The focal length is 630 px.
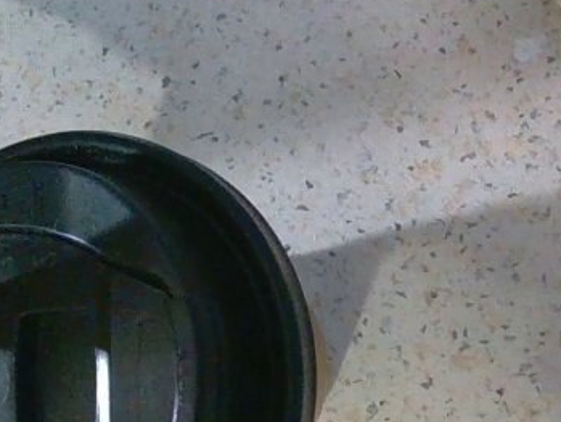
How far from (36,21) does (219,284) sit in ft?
0.608

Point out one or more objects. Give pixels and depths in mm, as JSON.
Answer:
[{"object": "black lid", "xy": [106, 372], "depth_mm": 90}]

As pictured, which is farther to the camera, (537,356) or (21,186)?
(537,356)

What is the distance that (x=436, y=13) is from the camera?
0.200 m

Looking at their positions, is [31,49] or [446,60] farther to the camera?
[31,49]

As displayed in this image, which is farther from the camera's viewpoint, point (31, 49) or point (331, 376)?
point (31, 49)

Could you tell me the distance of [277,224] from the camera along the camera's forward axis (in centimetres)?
19.9

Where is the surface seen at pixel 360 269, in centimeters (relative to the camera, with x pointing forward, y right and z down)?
(18.9, 2.4, 1.8)

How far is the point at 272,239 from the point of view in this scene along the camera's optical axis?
0.354ft

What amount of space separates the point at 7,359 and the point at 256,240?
4.3 cm

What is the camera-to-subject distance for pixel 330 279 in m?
0.191

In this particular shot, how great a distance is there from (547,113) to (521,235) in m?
0.037

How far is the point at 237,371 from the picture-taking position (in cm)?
9.0

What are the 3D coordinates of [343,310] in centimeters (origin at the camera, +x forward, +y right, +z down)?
(18.8, 1.9, 3.0)

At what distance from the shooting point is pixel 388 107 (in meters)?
0.198

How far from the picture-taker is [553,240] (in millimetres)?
176

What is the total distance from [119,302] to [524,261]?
12.7cm

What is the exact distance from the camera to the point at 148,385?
3.39 inches
